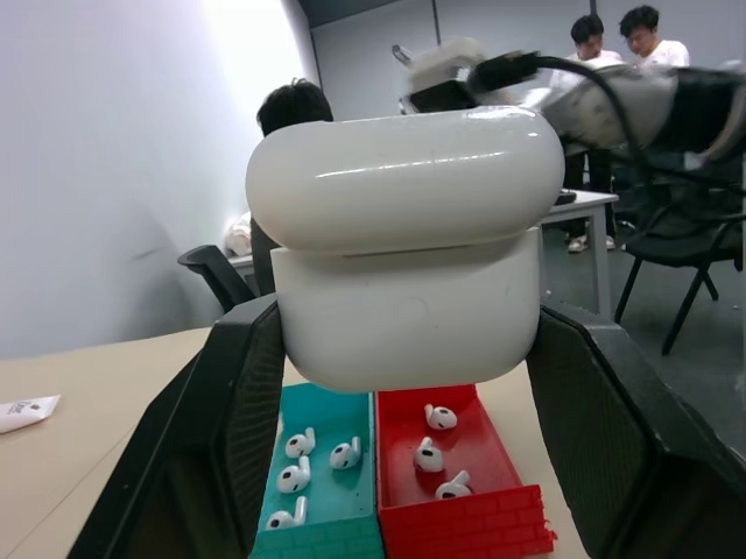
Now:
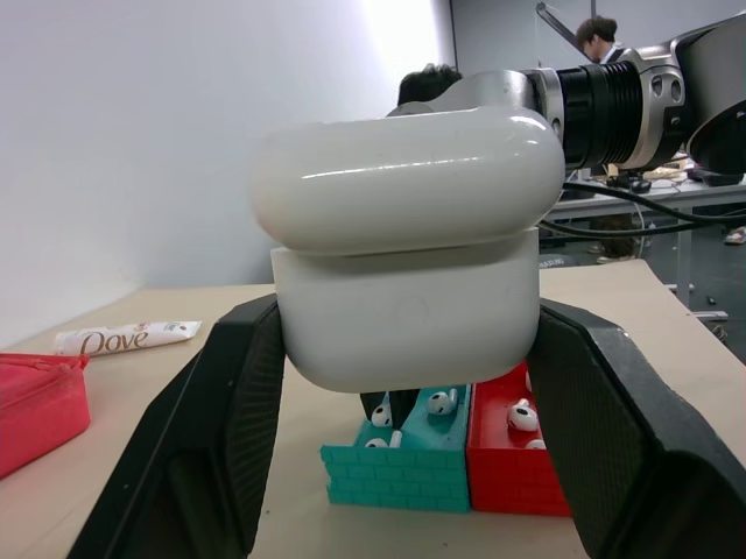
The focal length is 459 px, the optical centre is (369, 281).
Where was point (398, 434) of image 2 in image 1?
[303, 502]
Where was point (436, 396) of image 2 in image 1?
[339, 449]
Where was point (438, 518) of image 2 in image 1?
out of view
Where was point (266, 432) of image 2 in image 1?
on the gripper
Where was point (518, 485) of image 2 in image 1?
[433, 538]
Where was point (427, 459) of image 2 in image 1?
[338, 531]
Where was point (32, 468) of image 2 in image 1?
out of view
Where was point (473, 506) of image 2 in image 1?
out of view
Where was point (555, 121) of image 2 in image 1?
hidden
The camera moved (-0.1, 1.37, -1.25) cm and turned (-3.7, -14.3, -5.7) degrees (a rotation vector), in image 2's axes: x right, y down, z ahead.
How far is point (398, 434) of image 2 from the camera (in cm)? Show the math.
Match in image 1: (303, 502)
Lens distortion: small
With the camera's turn undone = (303, 502) rotated by (3.7, 14.3, 5.7) degrees = (399, 463)
Shift in y = 463 - 434 = 29 px
Pixels from centre = 463 - 281 = 182 px
Depth = (focal length * move down - pixels from centre * move ahead) / shift = (459 * 1.37 - 182 * (-1.25)) / 29 = (628.83 - (-227.5)) / 29 = 856.33 / 29 = 29.5 cm
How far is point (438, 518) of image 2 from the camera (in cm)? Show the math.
Match in image 1: out of view, so can't triangulate
Depth ≈ 24.3 cm
